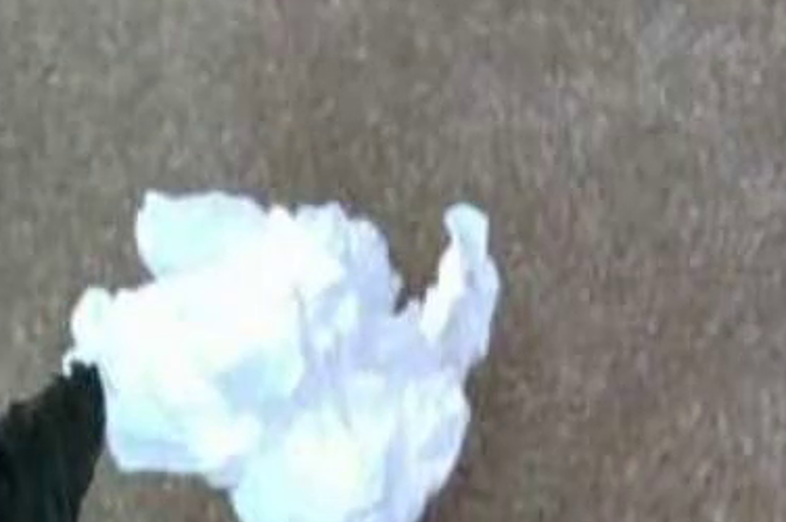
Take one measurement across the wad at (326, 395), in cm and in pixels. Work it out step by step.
Physical span ≈ 6.6 cm
Edge pixels: (73, 308), (464, 443)
Apparent span = √((464 - 73)² + (443 - 308)²) = 414 px
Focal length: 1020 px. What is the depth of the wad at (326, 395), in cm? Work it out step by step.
Depth = focal length · physical span / apparent span = 1020 · 6.6 / 414 = 16.3 cm
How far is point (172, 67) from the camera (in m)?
0.240
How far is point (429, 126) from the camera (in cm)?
23.1
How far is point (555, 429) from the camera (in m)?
0.204
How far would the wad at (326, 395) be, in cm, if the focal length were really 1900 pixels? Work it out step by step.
Depth = focal length · physical span / apparent span = 1900 · 6.6 / 414 = 30.3 cm
